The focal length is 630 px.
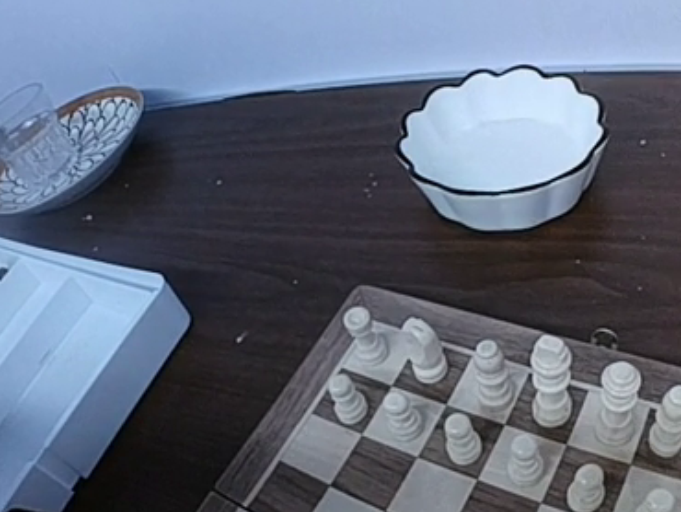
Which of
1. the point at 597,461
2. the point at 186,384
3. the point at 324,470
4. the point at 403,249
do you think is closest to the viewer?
the point at 597,461

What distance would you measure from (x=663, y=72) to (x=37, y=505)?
55.2 cm

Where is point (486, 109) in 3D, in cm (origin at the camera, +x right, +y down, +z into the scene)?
(10.9, -10.8, 44.8)

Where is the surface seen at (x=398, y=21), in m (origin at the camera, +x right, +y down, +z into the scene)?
(0.054, -0.214, 0.542)

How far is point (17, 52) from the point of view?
2.343 feet

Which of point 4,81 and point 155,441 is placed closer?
point 155,441

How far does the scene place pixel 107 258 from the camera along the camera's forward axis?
49.9 cm

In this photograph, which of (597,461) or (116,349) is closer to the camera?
(597,461)

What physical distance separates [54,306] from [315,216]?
20.6cm

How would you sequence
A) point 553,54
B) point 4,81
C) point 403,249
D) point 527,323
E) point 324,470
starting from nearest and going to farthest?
point 324,470
point 527,323
point 403,249
point 553,54
point 4,81

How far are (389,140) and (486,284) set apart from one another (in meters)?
0.176

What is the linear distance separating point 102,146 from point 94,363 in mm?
307

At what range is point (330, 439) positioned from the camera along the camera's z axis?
0.294 m

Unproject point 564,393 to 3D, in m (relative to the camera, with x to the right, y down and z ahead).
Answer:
(0.097, 0.059, 0.256)

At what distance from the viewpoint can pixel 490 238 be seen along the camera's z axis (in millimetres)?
389

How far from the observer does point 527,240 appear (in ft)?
1.240

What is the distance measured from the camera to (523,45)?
518mm

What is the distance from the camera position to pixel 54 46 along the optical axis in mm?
688

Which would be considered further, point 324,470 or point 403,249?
point 403,249

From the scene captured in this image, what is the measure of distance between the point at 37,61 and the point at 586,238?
68.7cm

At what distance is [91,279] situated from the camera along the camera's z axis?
42.8 cm

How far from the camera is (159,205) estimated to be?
529 millimetres

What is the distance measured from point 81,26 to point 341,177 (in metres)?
0.405
